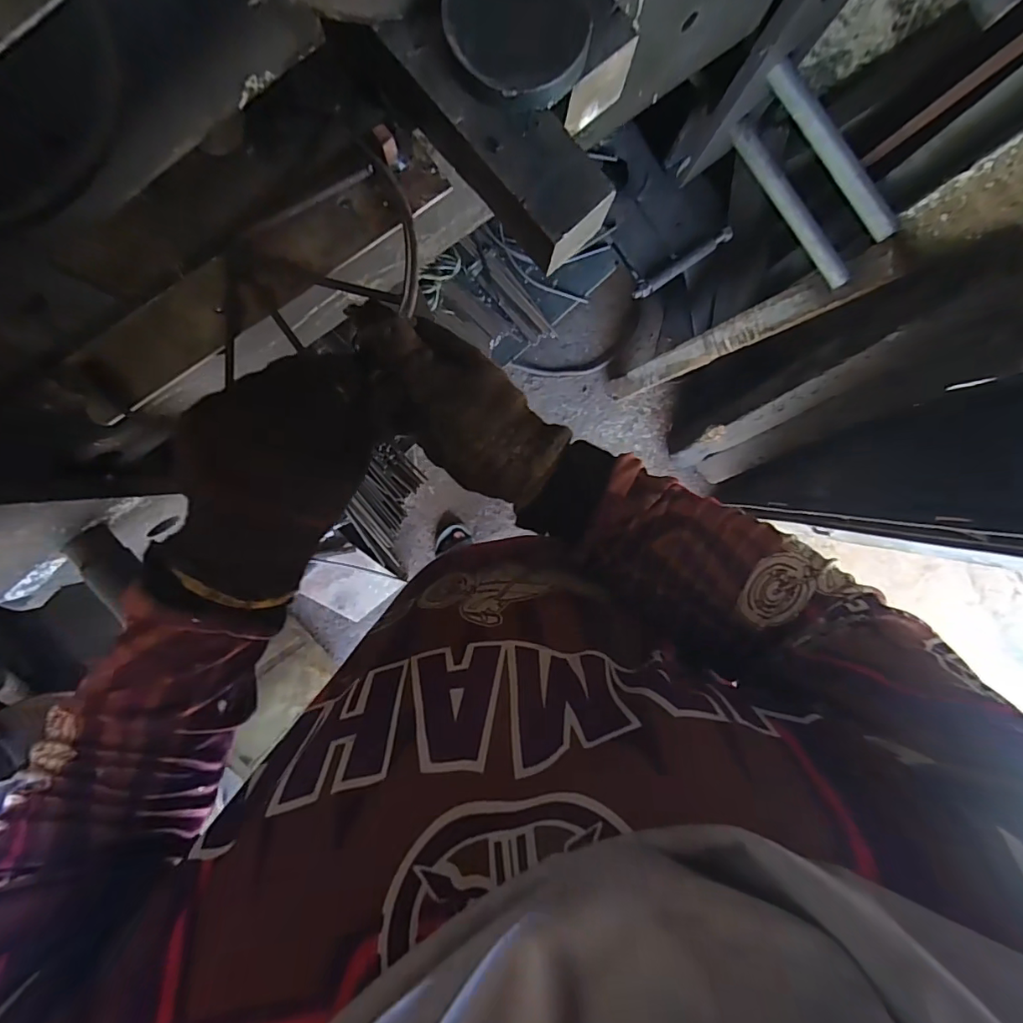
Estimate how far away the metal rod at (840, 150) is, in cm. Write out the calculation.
Edges: (775, 65), (891, 235)
Physical size ≈ 23.7 cm
Size in the image = √((891 − 775)² + (235 − 65)²) = 206 px
Focal length ≈ 510 px
Distance = focal length × physical size ÷ size in the image = 510 × 23.7 ÷ 206 = 58.7 cm
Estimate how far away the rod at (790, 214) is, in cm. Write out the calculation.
Edges: (737, 125), (841, 286)
Physical size ≈ 25.8 cm
Size in the image = √((841 − 737)² + (286 − 125)²) = 192 px
Distance = focal length × physical size ÷ size in the image = 510 × 25.8 ÷ 192 = 68.5 cm
